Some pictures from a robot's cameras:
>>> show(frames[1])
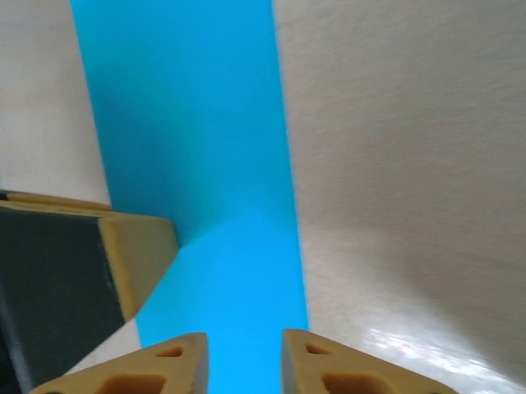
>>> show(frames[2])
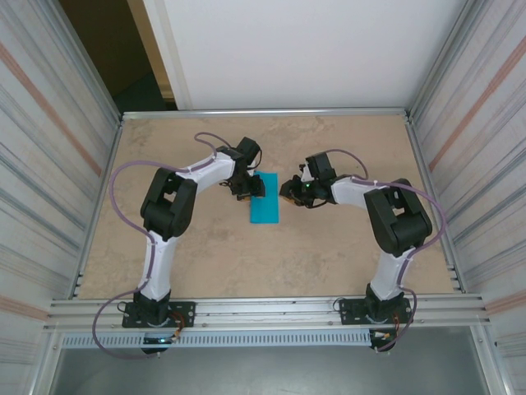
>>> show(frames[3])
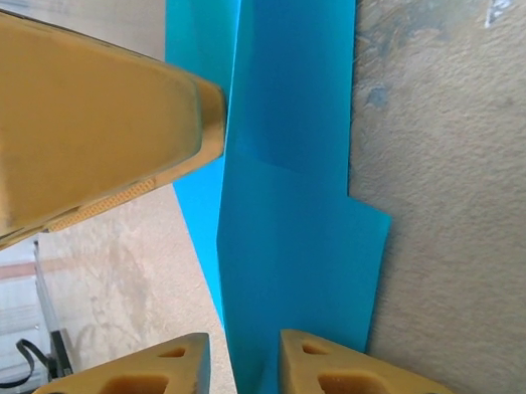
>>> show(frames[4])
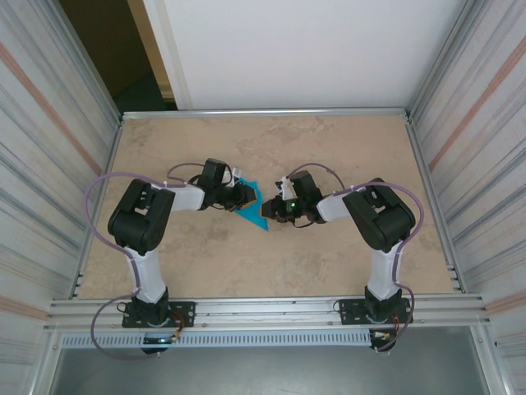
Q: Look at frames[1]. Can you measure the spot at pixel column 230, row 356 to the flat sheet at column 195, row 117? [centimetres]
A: 9
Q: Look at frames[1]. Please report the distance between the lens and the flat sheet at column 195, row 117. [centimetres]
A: 14
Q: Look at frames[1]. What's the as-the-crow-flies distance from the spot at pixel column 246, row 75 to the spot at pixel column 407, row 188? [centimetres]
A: 6
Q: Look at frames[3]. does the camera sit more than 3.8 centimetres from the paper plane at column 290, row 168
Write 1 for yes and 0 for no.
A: 1
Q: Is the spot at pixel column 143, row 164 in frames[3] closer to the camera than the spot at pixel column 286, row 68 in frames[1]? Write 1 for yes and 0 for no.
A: 1
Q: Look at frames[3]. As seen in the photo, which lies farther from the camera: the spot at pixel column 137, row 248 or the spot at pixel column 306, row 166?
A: spot at pixel column 137, row 248
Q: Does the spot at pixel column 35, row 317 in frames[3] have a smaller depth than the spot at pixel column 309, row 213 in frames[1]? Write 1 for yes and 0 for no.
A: 0
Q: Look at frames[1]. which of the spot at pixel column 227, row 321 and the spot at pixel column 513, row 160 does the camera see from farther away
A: spot at pixel column 227, row 321
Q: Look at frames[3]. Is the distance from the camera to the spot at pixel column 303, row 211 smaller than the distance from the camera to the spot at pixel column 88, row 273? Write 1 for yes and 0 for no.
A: 1
